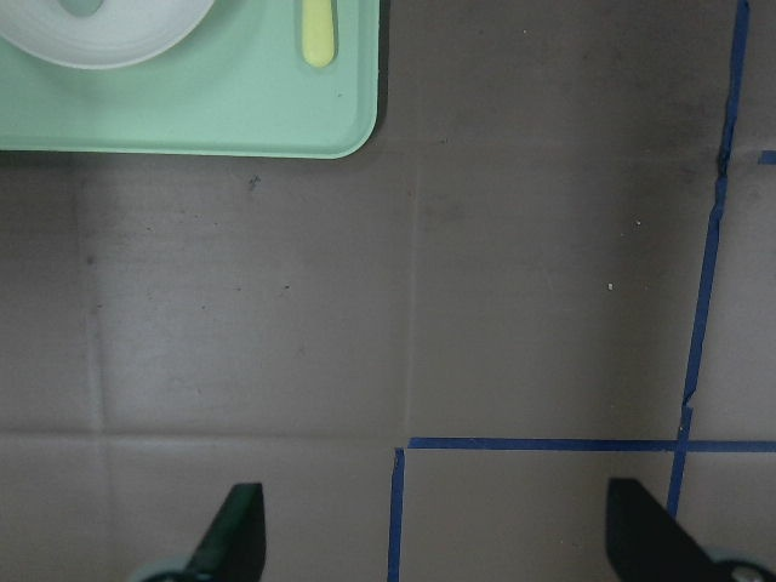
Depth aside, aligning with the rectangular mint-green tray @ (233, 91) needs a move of 12.6 centimeters to the left and 17.5 centimeters up.
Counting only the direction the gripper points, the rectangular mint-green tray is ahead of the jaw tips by 25.9 centimeters.
